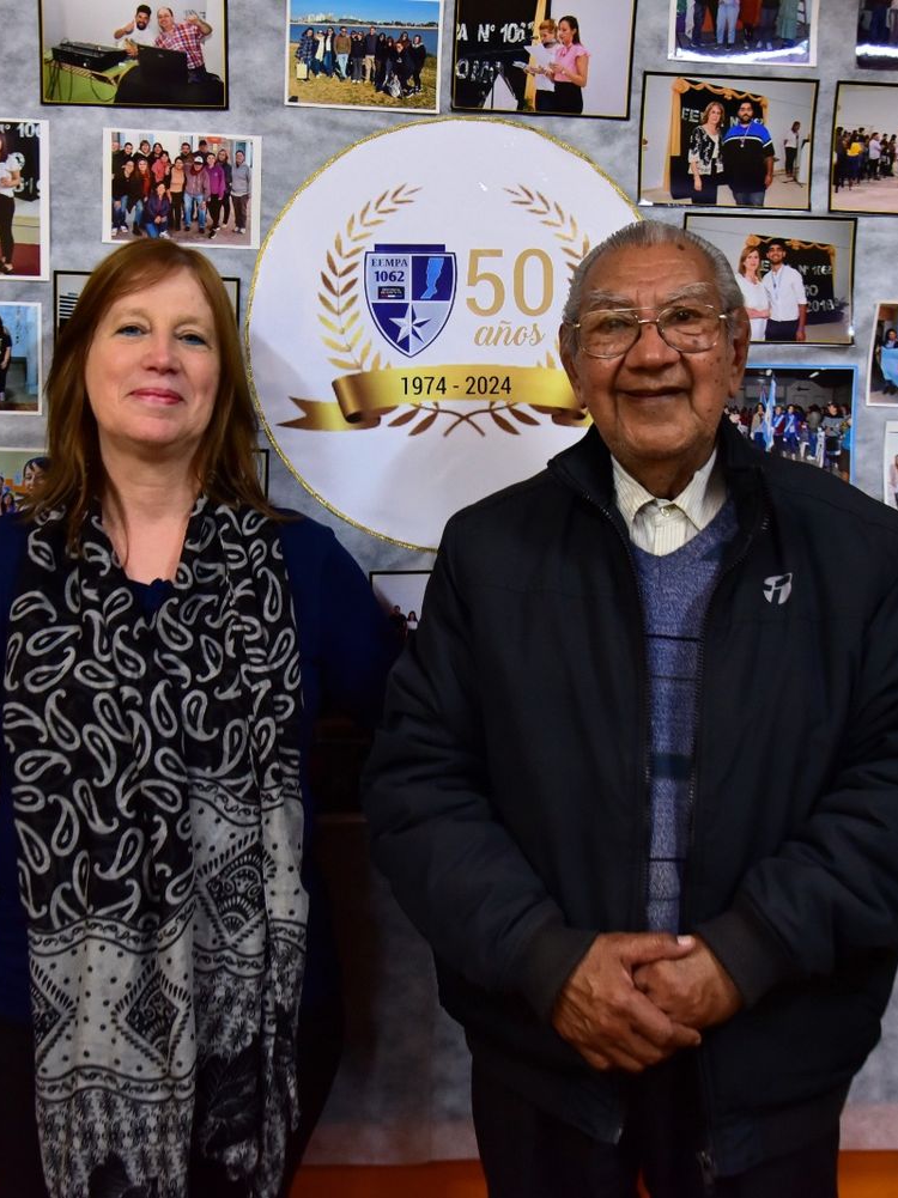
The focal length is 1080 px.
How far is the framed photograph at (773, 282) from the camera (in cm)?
167.0
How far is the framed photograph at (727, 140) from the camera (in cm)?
164.0
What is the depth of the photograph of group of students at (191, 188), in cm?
158.0
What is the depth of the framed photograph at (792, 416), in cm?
168.8
